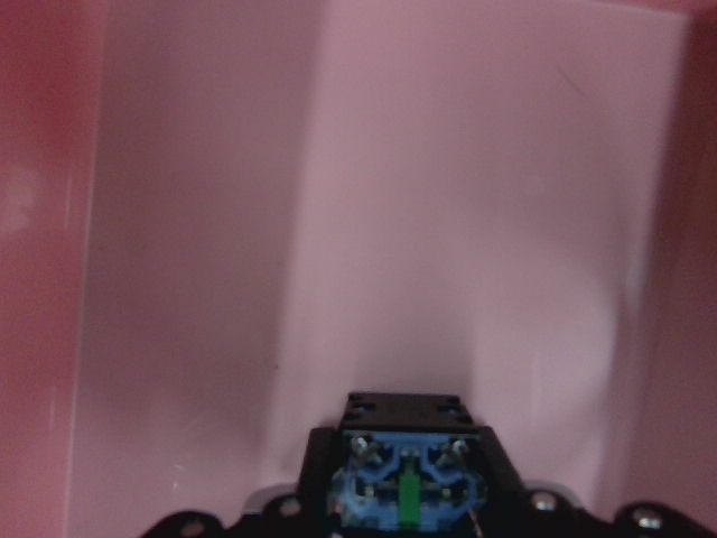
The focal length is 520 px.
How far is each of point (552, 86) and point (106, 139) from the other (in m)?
0.124

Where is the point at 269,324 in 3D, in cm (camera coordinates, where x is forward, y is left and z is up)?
(15.1, 2.6, -1.6)

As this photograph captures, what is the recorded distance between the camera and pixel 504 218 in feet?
0.476

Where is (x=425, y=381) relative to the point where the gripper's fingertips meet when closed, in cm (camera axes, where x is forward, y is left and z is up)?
(-0.9, -0.7, 2.6)

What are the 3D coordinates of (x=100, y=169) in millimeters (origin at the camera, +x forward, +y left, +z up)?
(147, 73, 29)

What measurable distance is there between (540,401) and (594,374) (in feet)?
0.056

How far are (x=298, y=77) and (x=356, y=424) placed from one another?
9.3 cm

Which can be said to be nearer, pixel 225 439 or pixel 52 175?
pixel 52 175

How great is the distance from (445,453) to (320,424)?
43 millimetres

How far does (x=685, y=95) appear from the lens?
0.463 ft

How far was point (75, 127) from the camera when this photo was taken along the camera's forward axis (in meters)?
0.140

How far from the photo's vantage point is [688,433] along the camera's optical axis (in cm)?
15.0

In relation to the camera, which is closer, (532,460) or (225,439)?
(532,460)

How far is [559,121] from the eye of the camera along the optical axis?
5.59 inches

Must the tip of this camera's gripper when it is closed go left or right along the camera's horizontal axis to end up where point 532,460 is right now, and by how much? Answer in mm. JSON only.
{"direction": "right", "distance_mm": 32}

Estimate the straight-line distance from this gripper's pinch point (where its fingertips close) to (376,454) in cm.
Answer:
4.0

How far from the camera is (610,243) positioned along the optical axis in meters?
0.145

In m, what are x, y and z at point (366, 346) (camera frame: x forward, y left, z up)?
(0.150, -0.002, -0.022)

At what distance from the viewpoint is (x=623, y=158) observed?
0.468 ft

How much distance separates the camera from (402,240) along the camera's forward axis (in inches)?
5.77

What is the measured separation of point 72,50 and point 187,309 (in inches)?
2.93

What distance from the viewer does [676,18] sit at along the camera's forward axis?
13.9 cm
